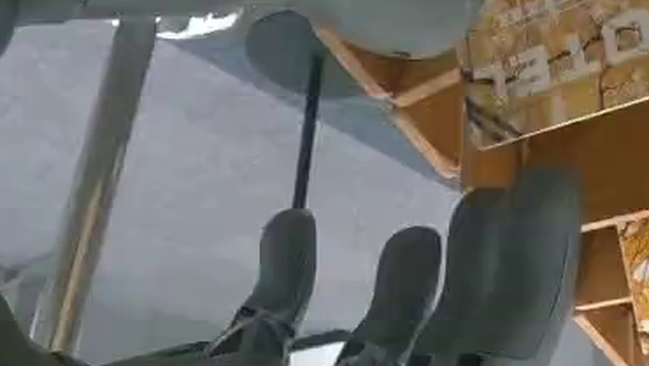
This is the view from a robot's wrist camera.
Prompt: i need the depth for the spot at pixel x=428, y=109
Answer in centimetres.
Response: Looks like 17.7 centimetres.

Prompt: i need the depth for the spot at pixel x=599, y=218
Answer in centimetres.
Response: Looks like 17.1 centimetres.

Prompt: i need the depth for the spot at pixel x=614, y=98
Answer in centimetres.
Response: Looks like 12.9 centimetres.

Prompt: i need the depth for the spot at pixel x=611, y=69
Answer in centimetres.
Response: Looks like 13.0 centimetres.

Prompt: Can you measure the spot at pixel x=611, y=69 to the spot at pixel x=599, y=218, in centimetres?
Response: Close to 5.2 centimetres.

